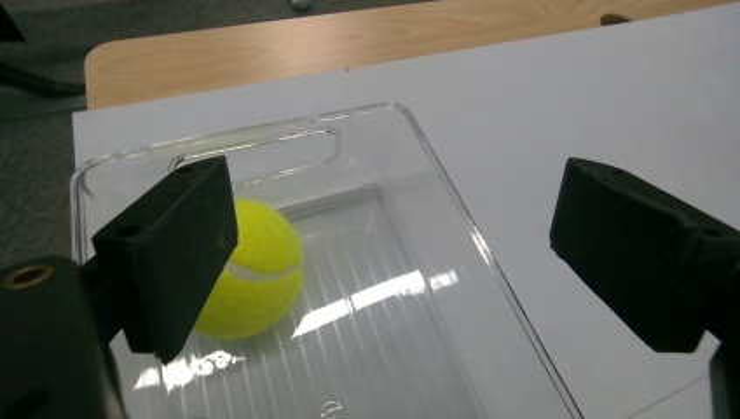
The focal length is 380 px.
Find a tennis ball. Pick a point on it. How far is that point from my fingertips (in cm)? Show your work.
Where the fingertips would meet: pixel (386, 193), depth ≈ 10.8 cm
Tennis ball: pixel (257, 285), depth ≈ 16.1 cm
Forward = object depth - fingertip depth = 16.1 - 10.8 = 5.3 cm
Right of the fingertips ≈ -5.2 cm
Down from the fingertips ≈ 3.7 cm
Distance = √(forward² + right² + down²) = √(5.3² + (-5.2)² + 3.7²) = 8.3 cm
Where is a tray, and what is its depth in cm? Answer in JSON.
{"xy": [404, 341], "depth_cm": 20.9}
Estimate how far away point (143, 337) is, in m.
0.07
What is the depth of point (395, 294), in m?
0.22
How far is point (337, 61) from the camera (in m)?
0.35
